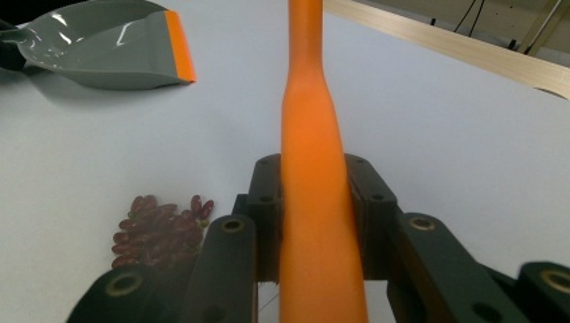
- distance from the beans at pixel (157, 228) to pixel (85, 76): 7 in.
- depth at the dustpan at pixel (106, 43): 13 in.
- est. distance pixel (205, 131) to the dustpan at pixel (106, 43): 8 in.
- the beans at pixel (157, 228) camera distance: 7 in.
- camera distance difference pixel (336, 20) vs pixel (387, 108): 4 in.
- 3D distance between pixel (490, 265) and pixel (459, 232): 1 in.
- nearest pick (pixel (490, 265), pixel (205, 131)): Pixel (490, 265).
